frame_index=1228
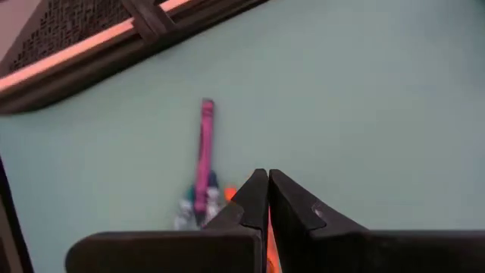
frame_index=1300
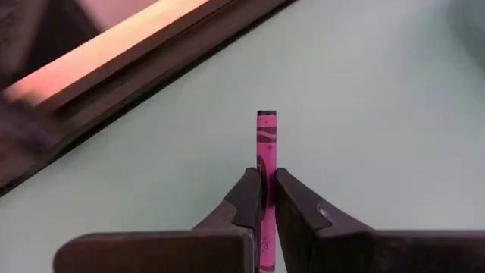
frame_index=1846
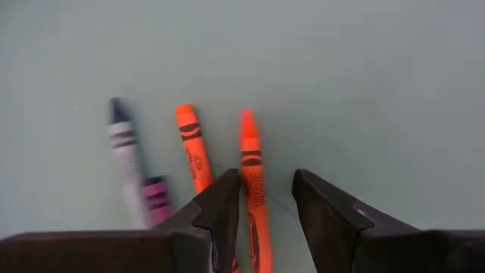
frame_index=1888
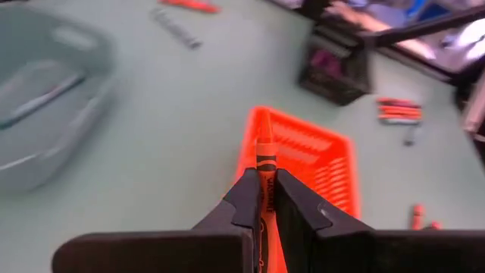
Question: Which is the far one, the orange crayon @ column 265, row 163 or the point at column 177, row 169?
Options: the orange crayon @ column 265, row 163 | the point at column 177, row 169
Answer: the point at column 177, row 169

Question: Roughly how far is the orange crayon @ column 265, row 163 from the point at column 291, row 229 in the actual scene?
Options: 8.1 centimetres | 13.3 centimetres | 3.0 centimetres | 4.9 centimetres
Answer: 3.0 centimetres

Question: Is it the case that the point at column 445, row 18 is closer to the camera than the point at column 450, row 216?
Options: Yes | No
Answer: No

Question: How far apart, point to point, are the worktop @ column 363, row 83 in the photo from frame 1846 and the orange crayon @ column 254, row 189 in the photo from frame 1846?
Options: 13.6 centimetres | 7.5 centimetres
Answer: 7.5 centimetres

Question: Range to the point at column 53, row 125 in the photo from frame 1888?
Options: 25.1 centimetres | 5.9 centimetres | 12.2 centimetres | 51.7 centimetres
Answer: 25.1 centimetres

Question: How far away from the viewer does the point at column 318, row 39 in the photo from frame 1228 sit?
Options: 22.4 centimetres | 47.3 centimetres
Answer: 22.4 centimetres

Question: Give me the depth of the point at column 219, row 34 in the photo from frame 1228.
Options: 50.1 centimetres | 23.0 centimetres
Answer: 23.0 centimetres

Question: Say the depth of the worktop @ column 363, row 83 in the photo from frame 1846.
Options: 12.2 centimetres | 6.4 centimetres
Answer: 12.2 centimetres

